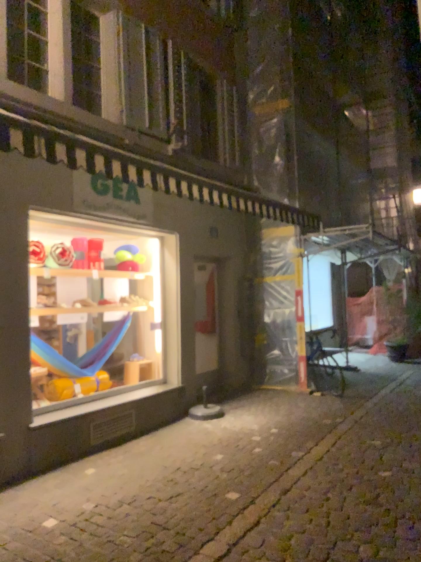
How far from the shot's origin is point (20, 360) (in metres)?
4.23

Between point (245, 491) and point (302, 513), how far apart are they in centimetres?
54

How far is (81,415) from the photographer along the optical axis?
15.4ft

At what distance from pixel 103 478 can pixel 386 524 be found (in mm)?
2293

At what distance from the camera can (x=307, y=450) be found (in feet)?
15.3

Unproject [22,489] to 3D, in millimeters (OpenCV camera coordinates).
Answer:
(-1544, 1765, 3883)

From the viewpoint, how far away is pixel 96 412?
4.84m

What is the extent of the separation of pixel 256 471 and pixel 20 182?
11.1 feet

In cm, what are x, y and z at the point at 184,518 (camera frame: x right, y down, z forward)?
(-18, 174, 338)

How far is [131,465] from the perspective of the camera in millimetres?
4375

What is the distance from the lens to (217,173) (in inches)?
188

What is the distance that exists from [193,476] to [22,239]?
2.61 m

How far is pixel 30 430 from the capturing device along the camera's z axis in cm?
424

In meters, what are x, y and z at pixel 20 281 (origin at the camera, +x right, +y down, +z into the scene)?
(-1.72, 0.06, 4.28)

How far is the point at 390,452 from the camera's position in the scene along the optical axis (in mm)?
4492

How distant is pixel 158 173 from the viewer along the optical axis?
4.01 meters
